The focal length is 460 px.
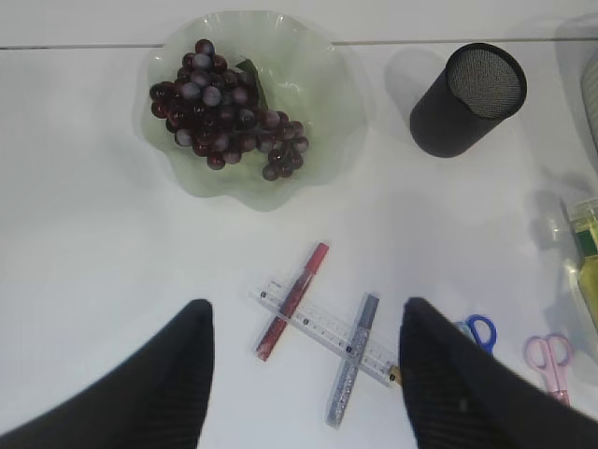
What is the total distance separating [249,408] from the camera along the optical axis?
17.34 inches

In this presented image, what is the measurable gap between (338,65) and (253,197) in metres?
0.17

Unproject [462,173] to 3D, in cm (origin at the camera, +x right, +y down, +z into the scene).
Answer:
(18.9, -4.1, 53.3)

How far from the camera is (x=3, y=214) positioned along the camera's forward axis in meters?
0.46

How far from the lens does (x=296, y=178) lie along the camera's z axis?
1.581 ft

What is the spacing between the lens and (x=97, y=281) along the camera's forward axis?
453 mm

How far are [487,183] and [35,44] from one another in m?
0.53

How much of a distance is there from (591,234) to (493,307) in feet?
0.42

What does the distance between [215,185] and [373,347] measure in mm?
228

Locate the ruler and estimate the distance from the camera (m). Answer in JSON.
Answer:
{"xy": [322, 327], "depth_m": 0.467}

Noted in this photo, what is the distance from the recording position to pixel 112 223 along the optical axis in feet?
1.54

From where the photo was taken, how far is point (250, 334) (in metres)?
0.46

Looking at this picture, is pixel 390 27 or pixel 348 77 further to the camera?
pixel 390 27

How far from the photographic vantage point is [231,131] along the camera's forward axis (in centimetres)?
44.7

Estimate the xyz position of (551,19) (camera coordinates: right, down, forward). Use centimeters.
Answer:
(32.8, -24.7, 60.3)

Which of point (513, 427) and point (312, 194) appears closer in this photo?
point (513, 427)

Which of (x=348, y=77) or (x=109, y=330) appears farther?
(x=348, y=77)

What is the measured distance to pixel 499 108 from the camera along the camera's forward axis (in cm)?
46.0
